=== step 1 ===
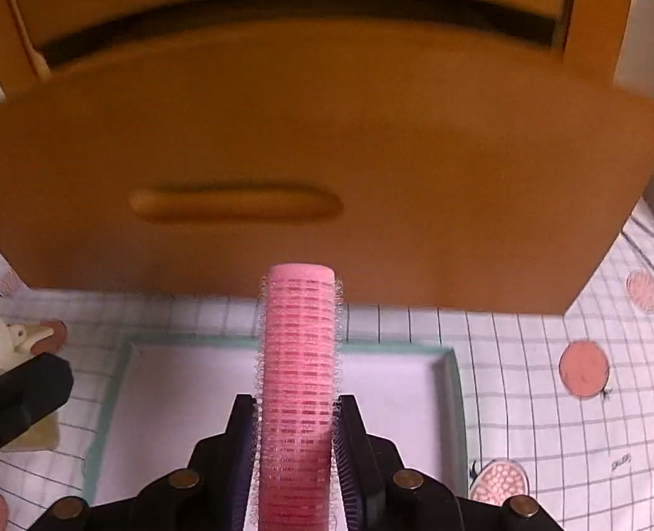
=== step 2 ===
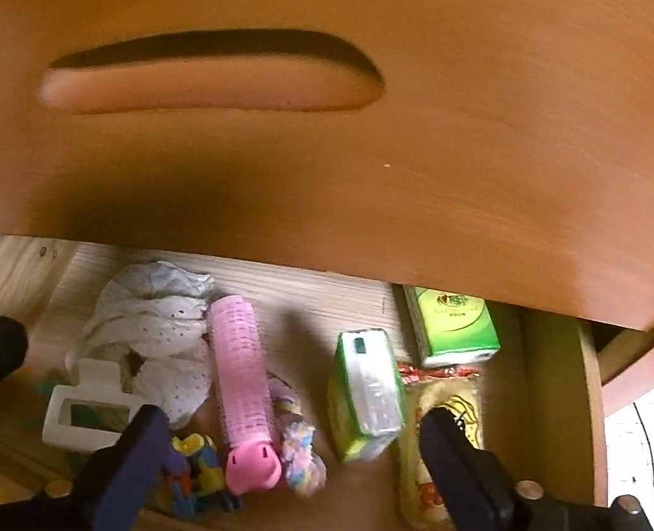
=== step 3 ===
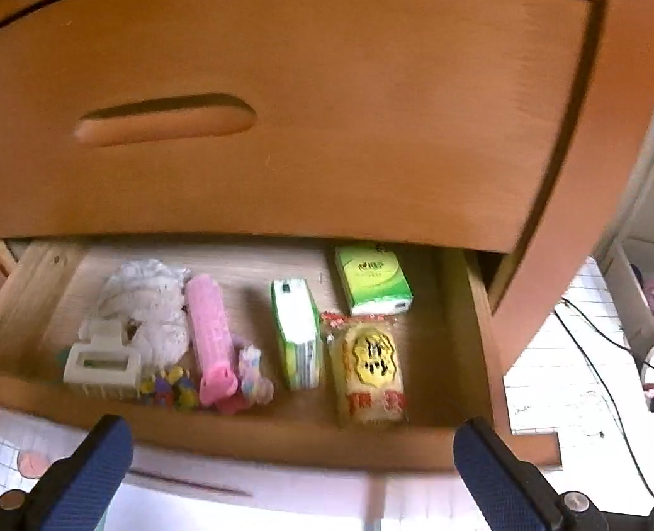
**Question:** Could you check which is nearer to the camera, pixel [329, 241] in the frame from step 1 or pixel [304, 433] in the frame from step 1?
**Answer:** That would be pixel [304, 433] in the frame from step 1.

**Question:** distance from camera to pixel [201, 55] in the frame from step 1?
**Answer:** About 0.114 m.

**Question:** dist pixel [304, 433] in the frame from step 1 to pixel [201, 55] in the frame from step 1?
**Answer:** Just about 0.123 m.

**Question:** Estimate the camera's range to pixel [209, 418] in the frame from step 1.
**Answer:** I'd say 0.290 m.

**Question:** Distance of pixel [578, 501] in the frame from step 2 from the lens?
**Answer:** About 0.125 m.

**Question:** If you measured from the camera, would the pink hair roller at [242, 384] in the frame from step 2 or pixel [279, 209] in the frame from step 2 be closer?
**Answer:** Pixel [279, 209] in the frame from step 2 is nearer the lens.

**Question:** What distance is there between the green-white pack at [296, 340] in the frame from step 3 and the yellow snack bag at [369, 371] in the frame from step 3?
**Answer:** They're about 0.056 m apart.

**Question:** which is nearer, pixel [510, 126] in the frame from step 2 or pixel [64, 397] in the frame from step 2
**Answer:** Pixel [510, 126] in the frame from step 2 is the nearer one.

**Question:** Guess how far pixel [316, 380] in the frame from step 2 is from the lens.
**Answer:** Around 0.213 m.

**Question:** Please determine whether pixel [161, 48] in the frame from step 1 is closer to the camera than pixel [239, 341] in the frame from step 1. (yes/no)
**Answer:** Yes.

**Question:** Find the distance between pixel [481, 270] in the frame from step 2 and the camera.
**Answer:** Close to 0.123 m.

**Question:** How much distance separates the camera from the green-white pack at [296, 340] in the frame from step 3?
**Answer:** Roughly 0.205 m from the viewpoint.

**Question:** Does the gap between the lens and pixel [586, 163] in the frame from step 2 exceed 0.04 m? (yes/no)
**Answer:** Yes.

